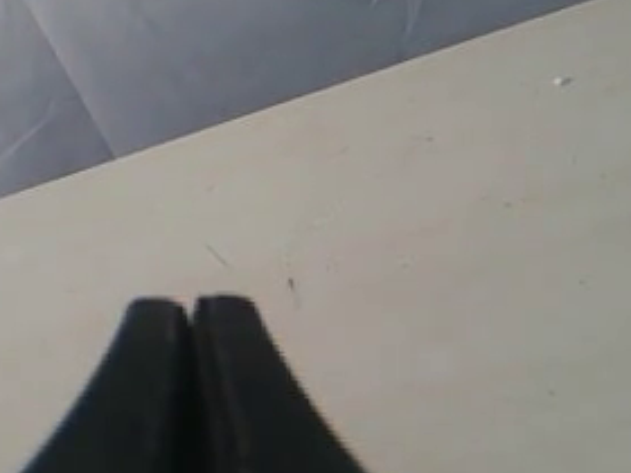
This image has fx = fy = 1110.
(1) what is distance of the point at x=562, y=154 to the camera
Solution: 56.0 cm
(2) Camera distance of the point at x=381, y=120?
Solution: 64.0 cm
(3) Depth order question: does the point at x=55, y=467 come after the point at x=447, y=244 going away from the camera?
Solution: nope
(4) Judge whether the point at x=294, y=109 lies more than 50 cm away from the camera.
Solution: yep
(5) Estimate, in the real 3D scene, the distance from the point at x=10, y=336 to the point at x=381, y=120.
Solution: 23.9 cm
